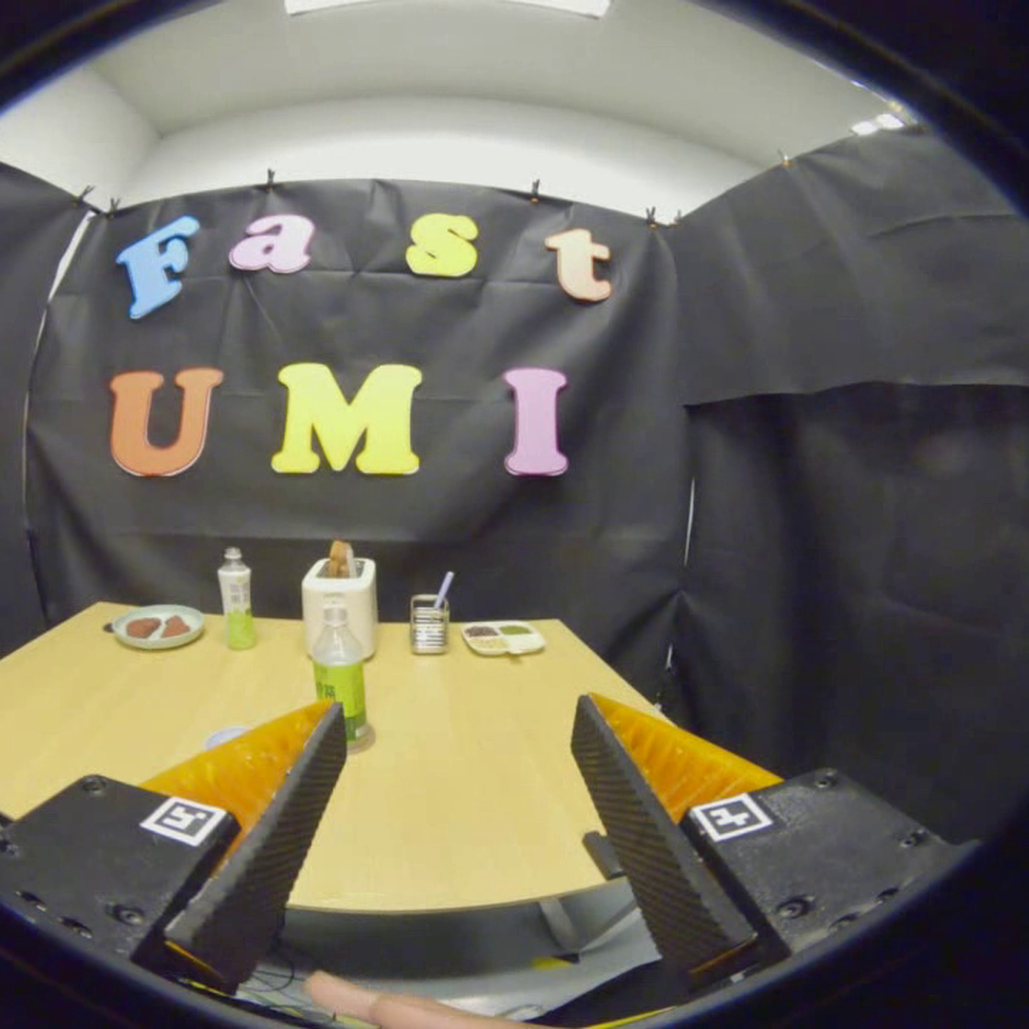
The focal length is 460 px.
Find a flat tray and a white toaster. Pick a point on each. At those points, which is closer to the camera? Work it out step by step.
Flat tray: at (503, 638), depth ≈ 89.3 cm
White toaster: at (339, 598), depth ≈ 75.1 cm
Compare the depths: 75.1 < 89.3
Closer to the camera: white toaster
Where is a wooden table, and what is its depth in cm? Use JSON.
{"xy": [463, 815], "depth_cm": 38.9}
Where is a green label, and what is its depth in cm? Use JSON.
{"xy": [339, 675], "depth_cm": 51.5}
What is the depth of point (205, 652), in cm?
73.6
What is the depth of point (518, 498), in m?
1.099
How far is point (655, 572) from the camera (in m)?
1.138
